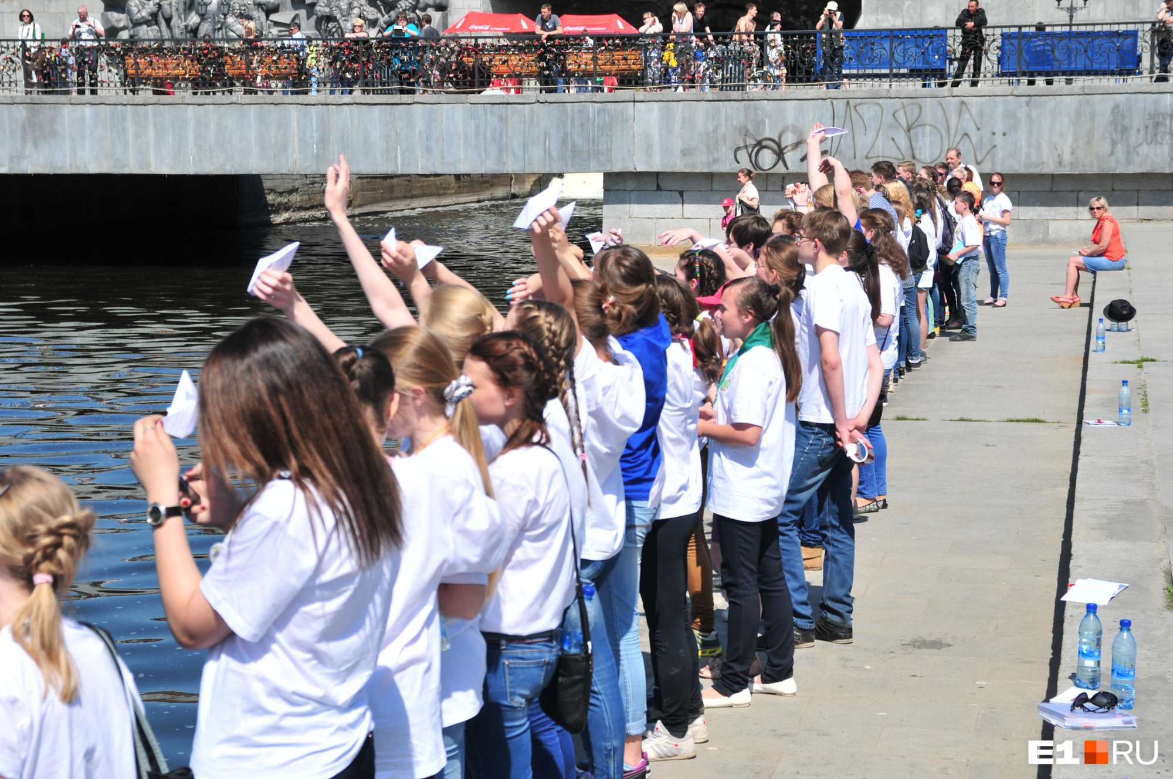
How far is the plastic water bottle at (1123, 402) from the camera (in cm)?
1818.7
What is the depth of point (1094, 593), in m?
10.82
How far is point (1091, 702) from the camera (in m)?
8.91
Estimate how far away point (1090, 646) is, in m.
9.44
